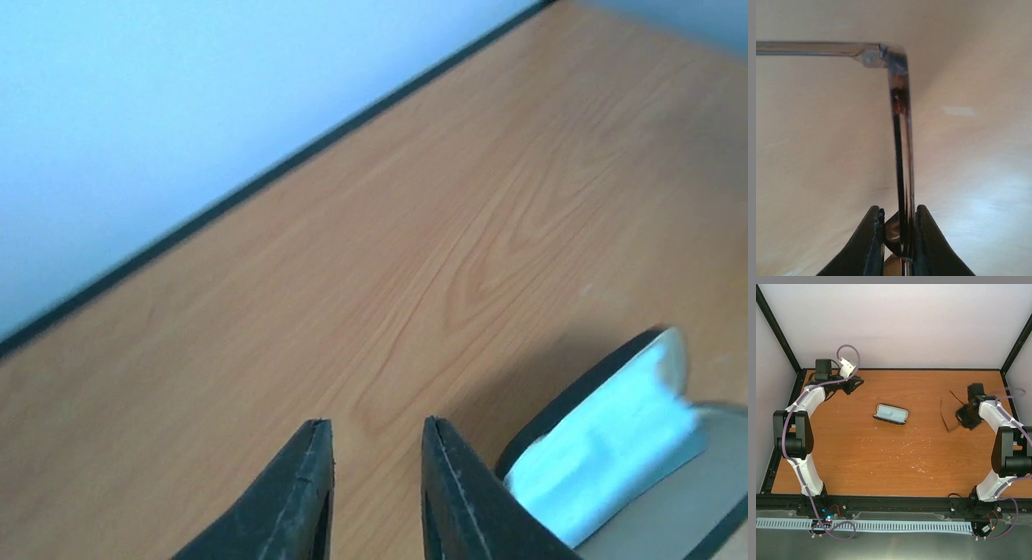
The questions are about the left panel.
Can you tell me the distance from the gripper's fingers to the case seen at (584, 388)? Roughly is fine. 194 mm away.
my fingertips and the cloth seen at (608, 438): how far apart? Roughly is fine. About 228 mm.
